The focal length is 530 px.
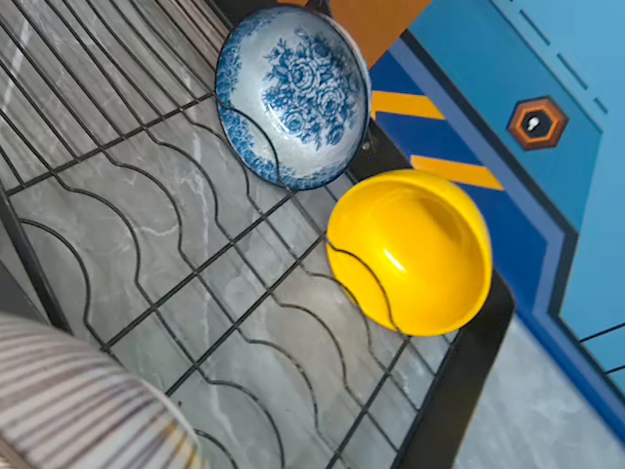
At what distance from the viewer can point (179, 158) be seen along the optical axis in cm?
36.0

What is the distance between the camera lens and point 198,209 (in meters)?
0.350

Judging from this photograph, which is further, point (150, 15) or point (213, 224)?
point (150, 15)

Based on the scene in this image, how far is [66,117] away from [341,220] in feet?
0.633

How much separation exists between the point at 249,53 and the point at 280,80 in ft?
0.109

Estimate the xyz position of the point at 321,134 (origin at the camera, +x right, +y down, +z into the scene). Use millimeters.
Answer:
(4, -71, 398)

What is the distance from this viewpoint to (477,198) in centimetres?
53.2

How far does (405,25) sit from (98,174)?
315 mm

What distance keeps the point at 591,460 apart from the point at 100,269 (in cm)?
44.9

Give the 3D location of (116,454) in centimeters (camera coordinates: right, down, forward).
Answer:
(-2.4, 2.5, 6.1)

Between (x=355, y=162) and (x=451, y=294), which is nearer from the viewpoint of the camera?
(x=451, y=294)

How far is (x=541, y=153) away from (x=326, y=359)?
0.882 feet

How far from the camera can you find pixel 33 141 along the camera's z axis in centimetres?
30.0

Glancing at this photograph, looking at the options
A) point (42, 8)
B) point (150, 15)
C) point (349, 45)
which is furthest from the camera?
point (150, 15)

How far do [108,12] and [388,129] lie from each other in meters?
0.285

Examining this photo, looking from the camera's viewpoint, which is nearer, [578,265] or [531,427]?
[531,427]

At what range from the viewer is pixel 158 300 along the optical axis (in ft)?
0.979

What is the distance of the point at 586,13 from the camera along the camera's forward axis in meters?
0.425

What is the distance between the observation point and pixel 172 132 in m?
0.367

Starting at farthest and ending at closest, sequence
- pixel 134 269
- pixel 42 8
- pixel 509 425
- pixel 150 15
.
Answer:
pixel 509 425 > pixel 150 15 > pixel 42 8 > pixel 134 269

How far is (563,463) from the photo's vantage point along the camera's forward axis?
1.531ft

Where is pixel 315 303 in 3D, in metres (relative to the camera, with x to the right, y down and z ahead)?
(-0.001, 0.046, 0.376)

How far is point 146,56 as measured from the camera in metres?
0.386
